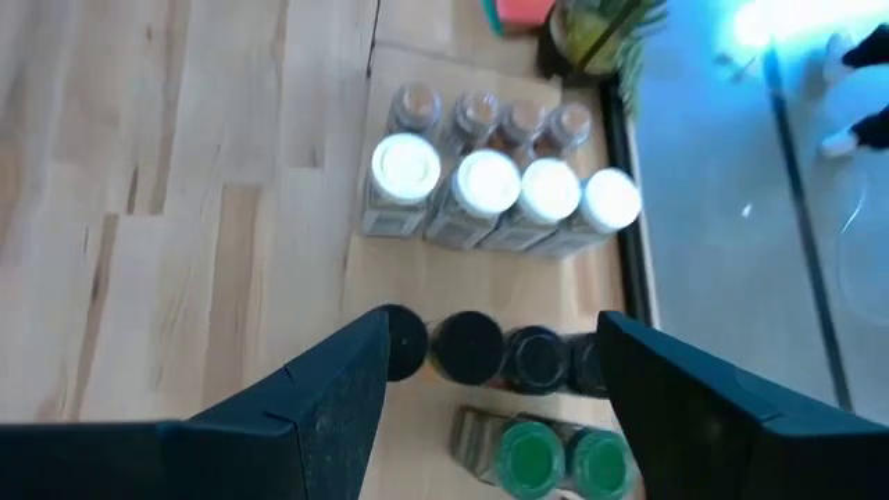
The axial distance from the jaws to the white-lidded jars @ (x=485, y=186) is 8.0 in.
